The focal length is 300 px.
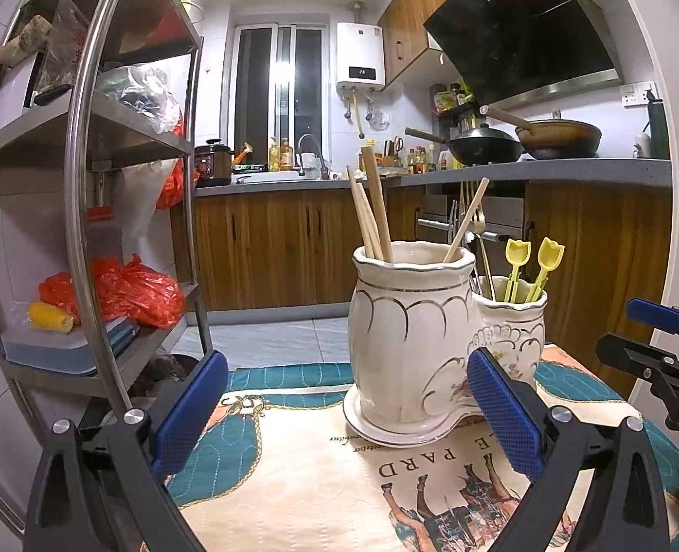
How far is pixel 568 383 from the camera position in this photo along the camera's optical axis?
24.9 cm

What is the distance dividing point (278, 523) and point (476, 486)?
138 millimetres

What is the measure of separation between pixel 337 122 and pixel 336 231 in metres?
0.957

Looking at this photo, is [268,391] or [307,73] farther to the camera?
[307,73]

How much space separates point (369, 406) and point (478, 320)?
4.08 inches

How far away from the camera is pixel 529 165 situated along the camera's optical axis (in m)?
0.543

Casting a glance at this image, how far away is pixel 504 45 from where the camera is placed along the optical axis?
87.1 centimetres

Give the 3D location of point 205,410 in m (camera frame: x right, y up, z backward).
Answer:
(-0.045, -0.046, -0.087)

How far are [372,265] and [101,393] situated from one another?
1.526ft

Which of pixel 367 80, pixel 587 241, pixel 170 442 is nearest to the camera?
pixel 170 442

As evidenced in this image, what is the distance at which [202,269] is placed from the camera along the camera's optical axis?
1.553 metres

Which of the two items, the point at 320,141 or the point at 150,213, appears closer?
the point at 150,213

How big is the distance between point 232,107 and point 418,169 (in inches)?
58.25

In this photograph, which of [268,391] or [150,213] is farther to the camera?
[150,213]

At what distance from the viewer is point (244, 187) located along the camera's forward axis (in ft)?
4.848

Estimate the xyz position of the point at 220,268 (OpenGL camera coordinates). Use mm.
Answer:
(-658, 39, -1569)

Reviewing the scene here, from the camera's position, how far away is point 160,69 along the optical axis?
18.04 inches

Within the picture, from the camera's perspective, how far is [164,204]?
3.953ft

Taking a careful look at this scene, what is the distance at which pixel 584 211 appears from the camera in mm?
436

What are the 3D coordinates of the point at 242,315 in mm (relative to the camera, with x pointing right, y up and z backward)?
(-557, -231, -1661)

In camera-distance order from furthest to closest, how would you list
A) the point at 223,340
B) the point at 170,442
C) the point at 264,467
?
1. the point at 223,340
2. the point at 264,467
3. the point at 170,442

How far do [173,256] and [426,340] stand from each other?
1.659 meters

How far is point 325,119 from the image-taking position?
80.34 inches
